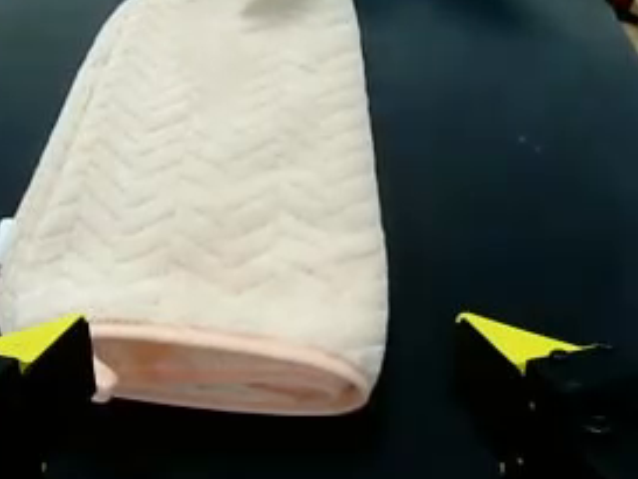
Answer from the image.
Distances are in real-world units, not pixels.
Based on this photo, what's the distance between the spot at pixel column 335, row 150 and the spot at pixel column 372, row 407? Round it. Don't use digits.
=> five inches
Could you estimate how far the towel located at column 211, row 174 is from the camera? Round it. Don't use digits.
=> ten inches
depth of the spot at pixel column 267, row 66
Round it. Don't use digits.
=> twelve inches
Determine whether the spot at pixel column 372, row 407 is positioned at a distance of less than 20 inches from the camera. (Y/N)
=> Y
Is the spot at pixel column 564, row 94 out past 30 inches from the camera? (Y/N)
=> N
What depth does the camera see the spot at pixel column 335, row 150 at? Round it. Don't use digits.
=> eleven inches
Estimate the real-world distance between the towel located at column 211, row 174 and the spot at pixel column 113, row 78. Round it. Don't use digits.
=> four inches
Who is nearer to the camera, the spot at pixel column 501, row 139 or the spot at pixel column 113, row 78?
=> the spot at pixel column 113, row 78
